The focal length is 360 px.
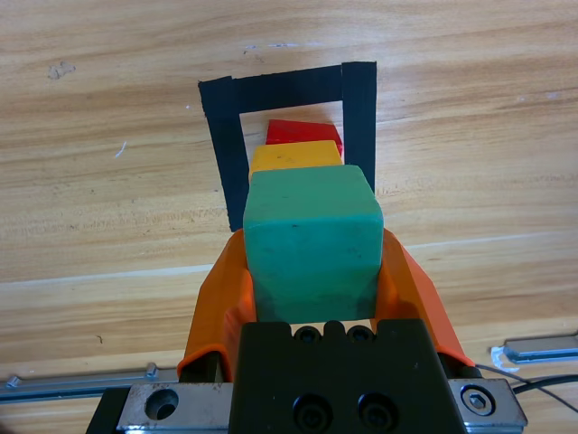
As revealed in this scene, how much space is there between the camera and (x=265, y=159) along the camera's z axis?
6.16 inches

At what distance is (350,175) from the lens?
125 millimetres

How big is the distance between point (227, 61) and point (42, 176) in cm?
14.6

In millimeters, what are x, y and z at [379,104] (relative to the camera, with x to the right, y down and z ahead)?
(55, -69, 211)

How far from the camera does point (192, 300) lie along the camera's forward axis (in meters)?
0.289

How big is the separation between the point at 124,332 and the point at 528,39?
0.357m

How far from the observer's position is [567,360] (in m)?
0.307

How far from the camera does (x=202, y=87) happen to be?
0.205 m

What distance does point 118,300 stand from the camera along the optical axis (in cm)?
28.8

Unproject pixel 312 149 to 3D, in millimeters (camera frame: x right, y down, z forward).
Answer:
(11, -32, 163)

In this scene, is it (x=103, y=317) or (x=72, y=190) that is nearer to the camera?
(x=72, y=190)

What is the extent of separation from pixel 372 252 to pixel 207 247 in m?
0.175

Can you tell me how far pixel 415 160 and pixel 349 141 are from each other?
0.150 ft

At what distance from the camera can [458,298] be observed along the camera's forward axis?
0.291m

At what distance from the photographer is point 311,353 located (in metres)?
0.074

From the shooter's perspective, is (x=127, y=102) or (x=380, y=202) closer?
(x=127, y=102)

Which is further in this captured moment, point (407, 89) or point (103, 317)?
point (103, 317)

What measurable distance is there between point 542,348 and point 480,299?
0.080 meters

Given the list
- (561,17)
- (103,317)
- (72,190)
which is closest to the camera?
(561,17)

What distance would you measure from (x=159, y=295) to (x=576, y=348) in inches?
14.09

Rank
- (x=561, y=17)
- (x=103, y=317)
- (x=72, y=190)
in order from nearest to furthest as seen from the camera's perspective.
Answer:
(x=561, y=17), (x=72, y=190), (x=103, y=317)

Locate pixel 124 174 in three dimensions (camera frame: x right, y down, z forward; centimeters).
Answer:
(-10.8, -2.9, 23.3)

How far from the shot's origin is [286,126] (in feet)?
0.698
